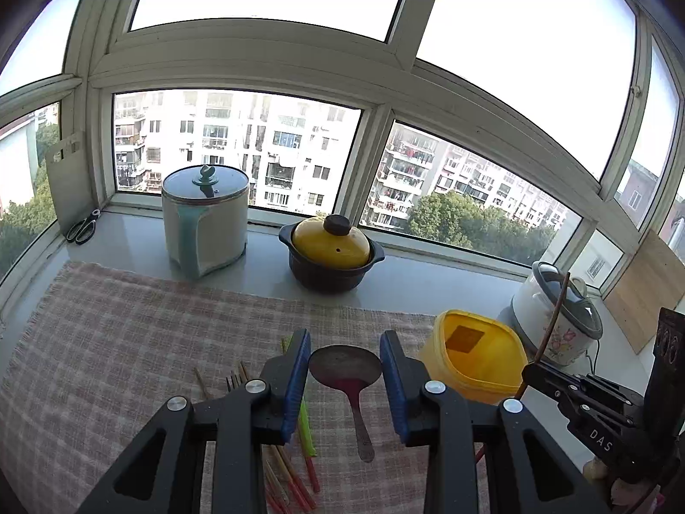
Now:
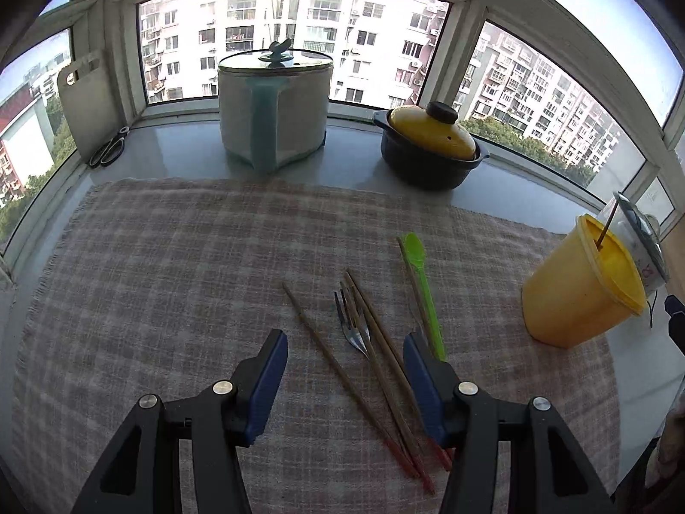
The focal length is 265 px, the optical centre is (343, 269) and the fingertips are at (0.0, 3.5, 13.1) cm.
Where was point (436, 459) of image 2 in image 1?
[298, 505]
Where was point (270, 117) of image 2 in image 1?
[192, 238]
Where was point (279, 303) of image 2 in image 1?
[191, 381]
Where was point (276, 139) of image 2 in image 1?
[197, 255]
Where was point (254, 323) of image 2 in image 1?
[173, 392]
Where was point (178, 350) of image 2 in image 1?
[124, 403]
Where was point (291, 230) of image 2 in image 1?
[206, 329]
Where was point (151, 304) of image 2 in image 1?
[108, 369]
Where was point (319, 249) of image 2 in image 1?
[223, 345]
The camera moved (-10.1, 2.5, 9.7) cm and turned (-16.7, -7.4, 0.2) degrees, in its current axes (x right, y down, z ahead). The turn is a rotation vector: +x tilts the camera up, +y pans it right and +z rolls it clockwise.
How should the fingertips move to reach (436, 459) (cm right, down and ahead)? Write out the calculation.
Same point in image 1: (298, 505)
Lens distortion: too large to triangulate
Depth by eye ≈ 18.2 cm
Right of the camera ≈ 8.4 cm
Down from the camera ≈ 17.0 cm
Offset = (right, down, depth) - fingertips = (8.4, 17.0, 18.2) - (0.0, 3.5, 13.1) = (8.4, 13.5, 5.1) cm
Would closing now pinch that exact spot? no
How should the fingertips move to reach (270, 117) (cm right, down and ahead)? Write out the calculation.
Same point in image 1: (192, 238)
Lens distortion: too large to triangulate
Depth by eye ≈ 25.3 cm
Right of the camera ≈ -8.1 cm
Down from the camera ≈ -17.1 cm
Offset = (right, down, depth) - fingertips = (-8.1, -17.1, 25.3) - (0.0, 3.5, 13.1) = (-8.1, -20.6, 12.2) cm
Would closing now pinch that exact spot? no
